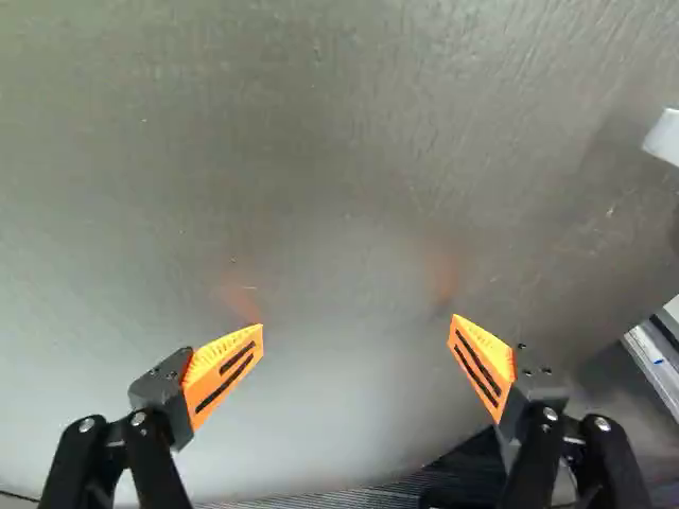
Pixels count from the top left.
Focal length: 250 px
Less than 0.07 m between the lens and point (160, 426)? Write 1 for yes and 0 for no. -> 0
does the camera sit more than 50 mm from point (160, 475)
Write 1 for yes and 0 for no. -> 1
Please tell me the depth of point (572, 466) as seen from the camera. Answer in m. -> around 0.104 m
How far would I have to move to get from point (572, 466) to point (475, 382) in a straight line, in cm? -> around 5.1 cm
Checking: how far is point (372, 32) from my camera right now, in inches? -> around 2.9 in
